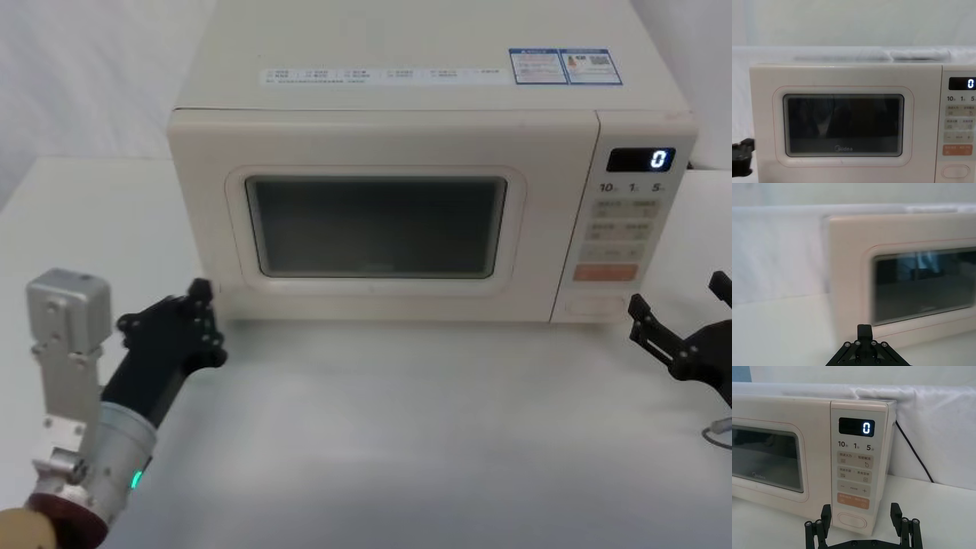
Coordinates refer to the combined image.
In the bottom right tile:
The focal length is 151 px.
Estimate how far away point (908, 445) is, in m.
0.49
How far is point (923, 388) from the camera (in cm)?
41.9
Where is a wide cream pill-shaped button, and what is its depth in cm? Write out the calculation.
Location: (852, 520)
Opposite edges: (837, 516), (866, 524)
Span in the image = √((866 − 837)² + (524 − 516)²) = 30 px
Real span ≈ 5.6 cm
Distance from the camera = focal length × real span / span in the image = 151 × 5.6 / 30 = 28.2 cm
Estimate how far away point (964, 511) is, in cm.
38.6
